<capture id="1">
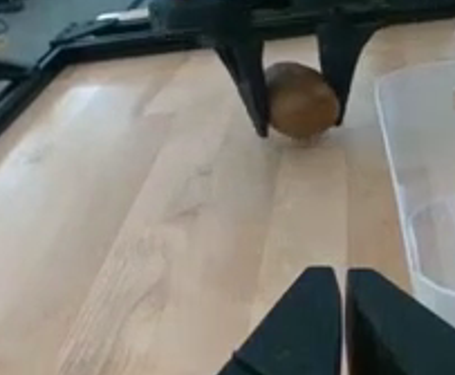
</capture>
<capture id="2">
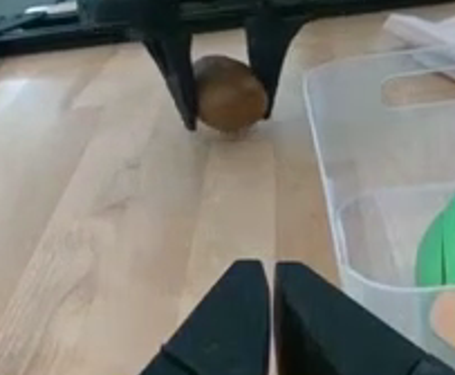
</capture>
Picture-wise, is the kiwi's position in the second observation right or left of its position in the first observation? left
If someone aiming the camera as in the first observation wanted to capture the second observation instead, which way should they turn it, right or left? right
